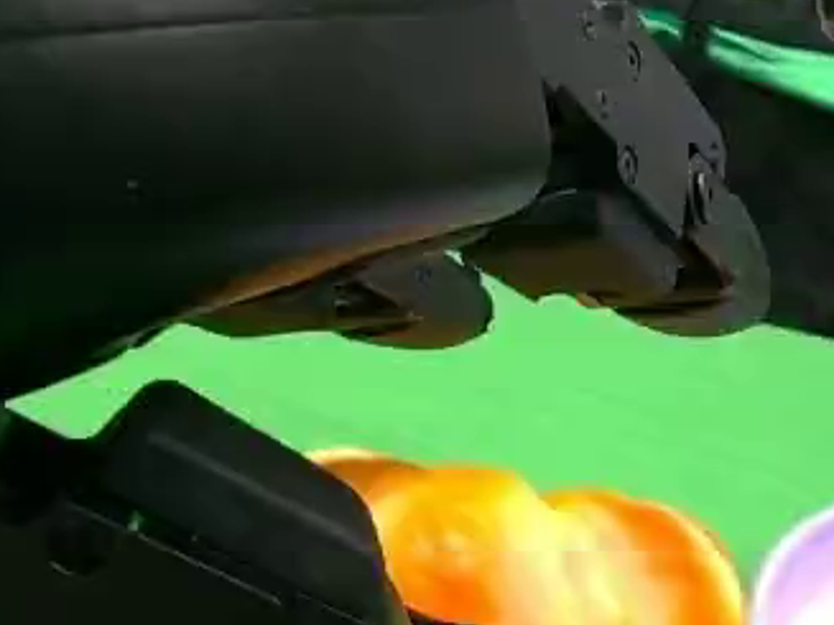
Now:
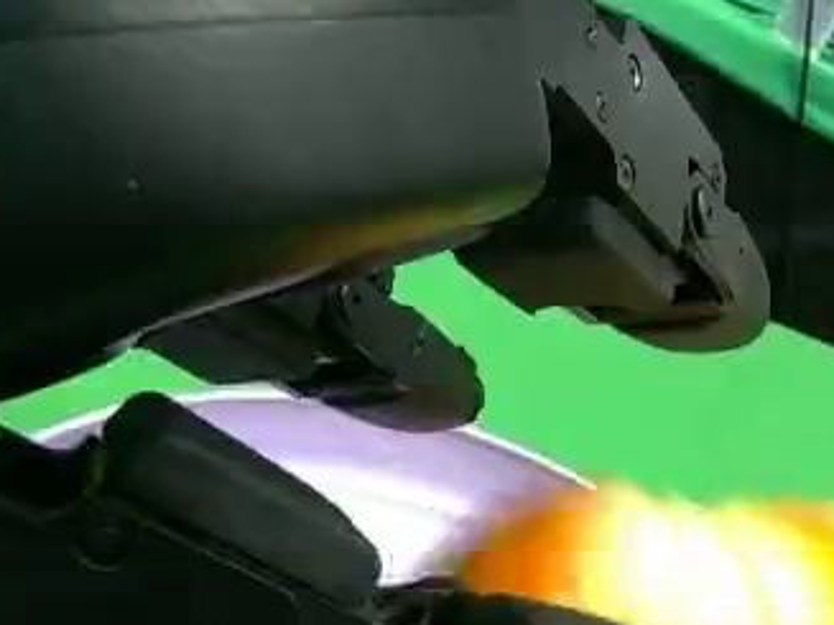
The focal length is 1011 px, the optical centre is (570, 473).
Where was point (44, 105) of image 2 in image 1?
on the gripper
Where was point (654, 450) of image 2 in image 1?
out of view
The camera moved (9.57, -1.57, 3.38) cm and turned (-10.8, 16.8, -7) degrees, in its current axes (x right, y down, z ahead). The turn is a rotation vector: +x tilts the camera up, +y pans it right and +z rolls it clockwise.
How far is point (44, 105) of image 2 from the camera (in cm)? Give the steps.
Match in image 1: it moves with the camera, so can't triangulate
Depth: about 5.6 cm
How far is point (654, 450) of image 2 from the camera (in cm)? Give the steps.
Match in image 1: out of view, so can't triangulate
Depth: about 35.6 cm
